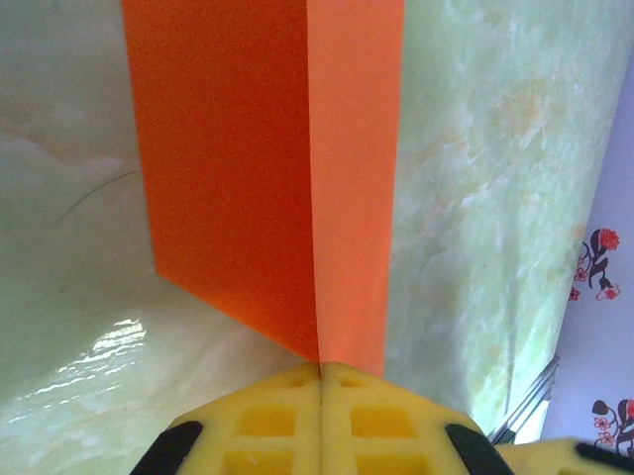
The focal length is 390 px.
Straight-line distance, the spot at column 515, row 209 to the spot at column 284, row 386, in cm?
27.3 centimeters
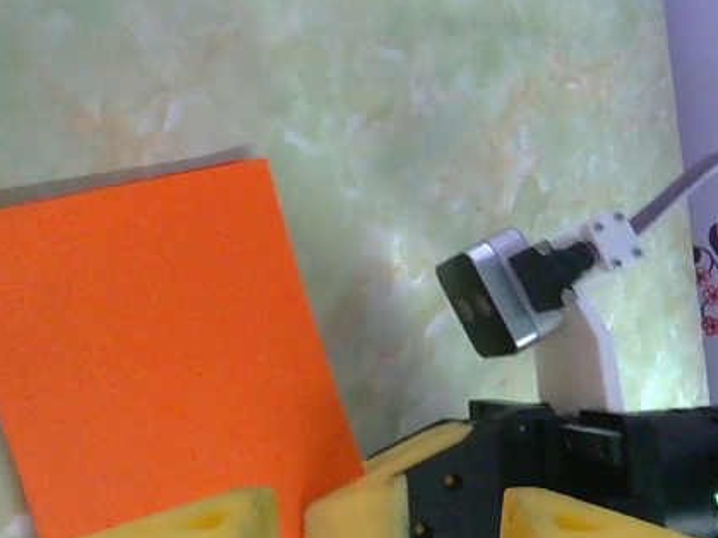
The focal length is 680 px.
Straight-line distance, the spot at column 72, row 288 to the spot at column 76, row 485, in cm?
5.2 centimeters
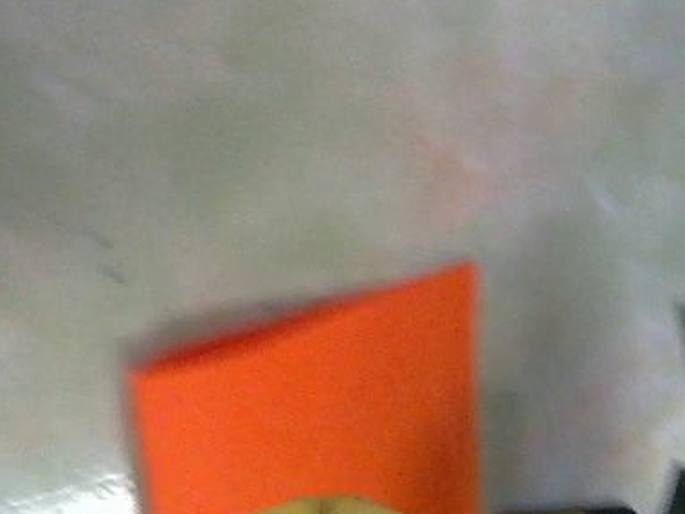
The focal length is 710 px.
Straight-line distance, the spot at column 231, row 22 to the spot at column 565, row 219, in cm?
12.0 centimeters
